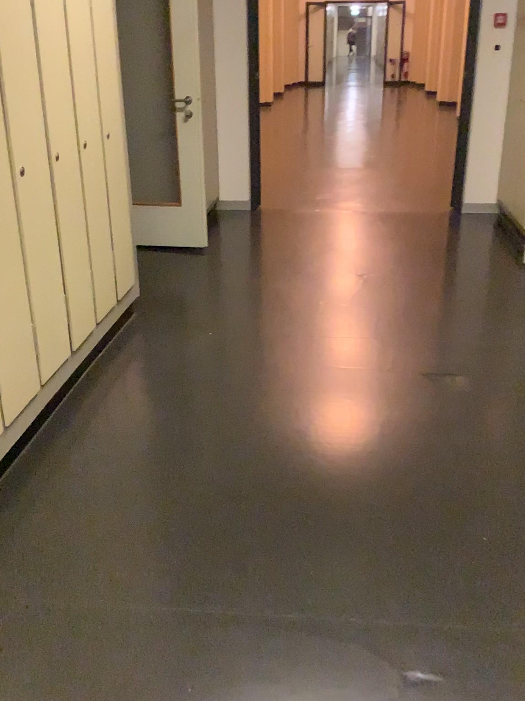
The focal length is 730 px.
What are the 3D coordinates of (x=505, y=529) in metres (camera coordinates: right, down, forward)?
(0.74, 0.54, 2.23)

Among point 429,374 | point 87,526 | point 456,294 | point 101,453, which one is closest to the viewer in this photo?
point 87,526

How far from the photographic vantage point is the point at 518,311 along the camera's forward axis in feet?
12.7

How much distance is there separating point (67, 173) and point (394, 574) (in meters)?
1.91

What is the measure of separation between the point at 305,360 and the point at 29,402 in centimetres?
128

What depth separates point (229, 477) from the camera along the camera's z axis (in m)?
2.51

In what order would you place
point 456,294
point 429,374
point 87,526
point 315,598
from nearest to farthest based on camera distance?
point 315,598, point 87,526, point 429,374, point 456,294

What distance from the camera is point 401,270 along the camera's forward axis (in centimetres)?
457

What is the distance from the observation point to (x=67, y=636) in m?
1.86

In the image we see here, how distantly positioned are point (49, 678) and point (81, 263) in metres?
1.75

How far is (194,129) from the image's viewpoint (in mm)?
4821

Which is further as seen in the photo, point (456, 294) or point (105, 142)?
point (456, 294)

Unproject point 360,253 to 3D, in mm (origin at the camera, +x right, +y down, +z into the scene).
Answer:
(662, -657, 4916)

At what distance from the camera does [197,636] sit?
186 centimetres

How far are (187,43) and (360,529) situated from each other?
3.50 metres

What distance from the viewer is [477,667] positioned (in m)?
1.76

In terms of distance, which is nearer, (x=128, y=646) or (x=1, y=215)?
(x=128, y=646)

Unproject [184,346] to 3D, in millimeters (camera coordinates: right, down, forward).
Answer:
(-377, -20, 3537)

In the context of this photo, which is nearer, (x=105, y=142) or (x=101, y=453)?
(x=101, y=453)

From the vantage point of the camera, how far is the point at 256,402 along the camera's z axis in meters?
3.00

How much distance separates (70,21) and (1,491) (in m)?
1.78

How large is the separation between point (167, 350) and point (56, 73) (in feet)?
4.42

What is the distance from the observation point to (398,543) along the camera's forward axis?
7.17 ft
